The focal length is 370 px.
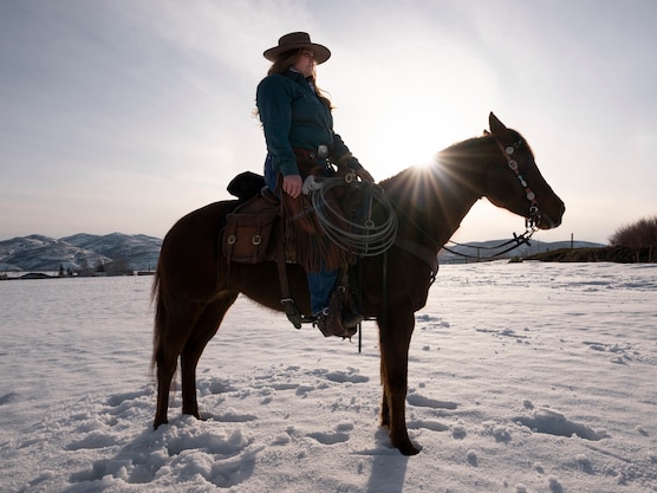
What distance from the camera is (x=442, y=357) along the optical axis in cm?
519

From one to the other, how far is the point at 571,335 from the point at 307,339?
14.6 feet

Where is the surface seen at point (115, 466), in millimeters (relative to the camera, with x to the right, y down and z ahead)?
(-1488, 1534, 2633)

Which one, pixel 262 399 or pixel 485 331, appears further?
pixel 485 331

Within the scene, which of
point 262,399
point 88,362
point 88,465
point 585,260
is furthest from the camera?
point 585,260

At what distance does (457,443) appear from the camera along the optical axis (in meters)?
2.80

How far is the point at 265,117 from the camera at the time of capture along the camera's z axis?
9.24ft

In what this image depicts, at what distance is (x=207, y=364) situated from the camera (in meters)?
5.34

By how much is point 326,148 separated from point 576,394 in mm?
3356

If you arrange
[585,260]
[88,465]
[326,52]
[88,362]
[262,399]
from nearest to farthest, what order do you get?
[88,465]
[326,52]
[262,399]
[88,362]
[585,260]

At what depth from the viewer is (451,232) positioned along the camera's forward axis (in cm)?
311

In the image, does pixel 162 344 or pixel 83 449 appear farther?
pixel 162 344

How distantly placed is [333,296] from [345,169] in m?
1.03

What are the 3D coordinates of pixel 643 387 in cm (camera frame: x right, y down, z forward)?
(317, 141, 374)

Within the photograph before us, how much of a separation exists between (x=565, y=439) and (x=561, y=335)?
402 cm

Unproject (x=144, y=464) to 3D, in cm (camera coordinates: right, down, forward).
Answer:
(-132, 156, 271)

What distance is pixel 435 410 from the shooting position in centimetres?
341

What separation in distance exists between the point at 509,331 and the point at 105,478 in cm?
631

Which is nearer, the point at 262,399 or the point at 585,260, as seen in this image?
the point at 262,399

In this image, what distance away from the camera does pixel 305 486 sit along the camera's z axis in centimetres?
235

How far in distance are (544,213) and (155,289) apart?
358 centimetres

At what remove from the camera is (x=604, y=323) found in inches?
276

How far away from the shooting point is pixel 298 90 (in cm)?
298
